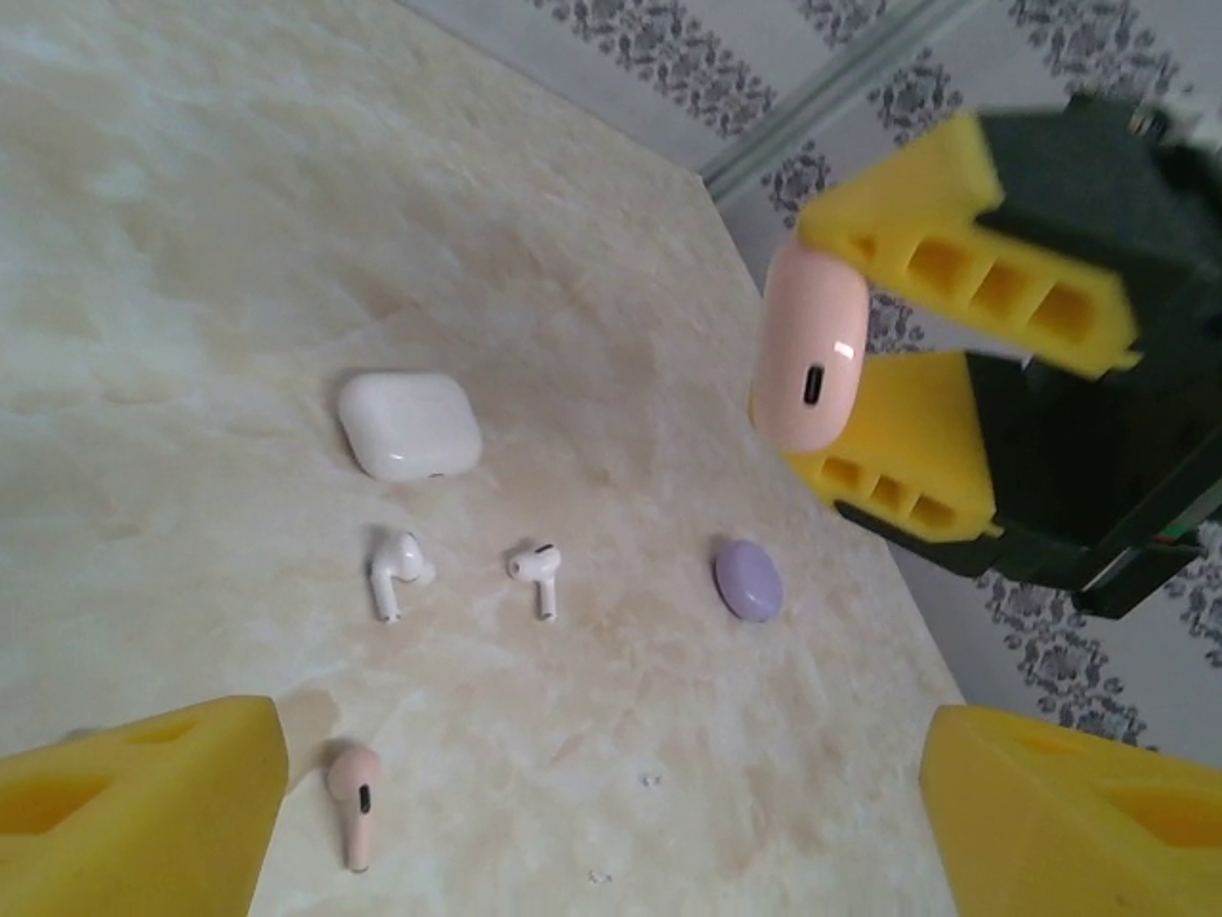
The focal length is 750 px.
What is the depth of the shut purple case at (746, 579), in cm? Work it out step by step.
Actual size ~ 4.9 cm
Opposite edges: (729, 543), (767, 620)
Apparent size = sqrt((767 - 729)**2 + (620 - 543)**2) = 86 px
Depth = focal length * actual size / apparent size = 750 * 4.9 / 86 = 42.7 cm
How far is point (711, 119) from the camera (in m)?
0.764
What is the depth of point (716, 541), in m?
0.458
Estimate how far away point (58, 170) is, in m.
0.250
